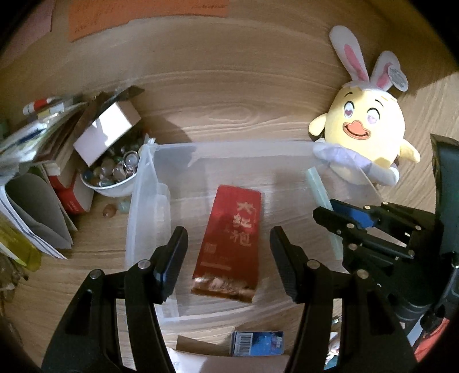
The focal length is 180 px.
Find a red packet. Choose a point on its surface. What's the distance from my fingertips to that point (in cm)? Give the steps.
Where the fingertips would meet: at (228, 231), depth ≈ 13.1 cm
Red packet: at (227, 266), depth ≈ 14.1 cm
Ahead = object depth − fingertip depth = 14.1 − 13.1 = 1.0 cm
Right of the fingertips ≈ -0.2 cm
Down from the fingertips ≈ 3.4 cm
Distance = √(ahead² + right² + down²) = √(1.0² + (-0.2)² + 3.4²) = 3.5 cm
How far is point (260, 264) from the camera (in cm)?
17.0
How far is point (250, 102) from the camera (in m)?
0.249
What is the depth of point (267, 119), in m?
0.281
